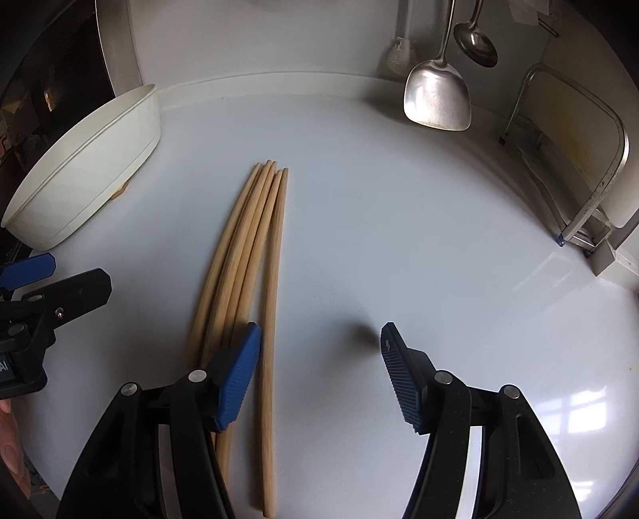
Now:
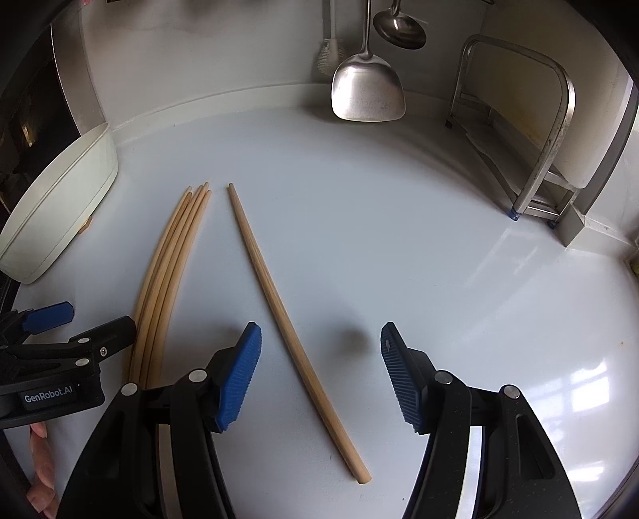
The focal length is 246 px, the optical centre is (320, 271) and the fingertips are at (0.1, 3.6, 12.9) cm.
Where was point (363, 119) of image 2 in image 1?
[432, 125]
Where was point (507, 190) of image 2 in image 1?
[557, 218]
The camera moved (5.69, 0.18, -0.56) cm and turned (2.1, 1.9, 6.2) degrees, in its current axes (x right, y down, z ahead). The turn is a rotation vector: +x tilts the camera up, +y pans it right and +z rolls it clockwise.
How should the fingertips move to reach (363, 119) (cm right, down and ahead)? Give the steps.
In image 1: (432, 125)
Lens distortion: too large to triangulate
Estimated depth: about 26.3 cm
Right of the camera: about 5.4 cm
Down from the camera: about -19.1 cm
From the fingertips = (right, down, depth) - fingertips = (5.4, -19.1, 26.3) - (0.1, 3.6, 12.9) = (5.3, -22.7, 13.4) cm
Between the fingers? no
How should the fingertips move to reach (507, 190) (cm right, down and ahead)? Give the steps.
In image 1: (557, 218)
Lens distortion: too large to triangulate
Estimated depth: about 18.3 cm
Right of the camera: about 18.8 cm
Down from the camera: about -8.1 cm
From the fingertips = (right, down, depth) - fingertips = (18.8, -8.1, 18.3) - (0.1, 3.6, 12.9) = (18.7, -11.7, 5.4) cm
Between the fingers? no
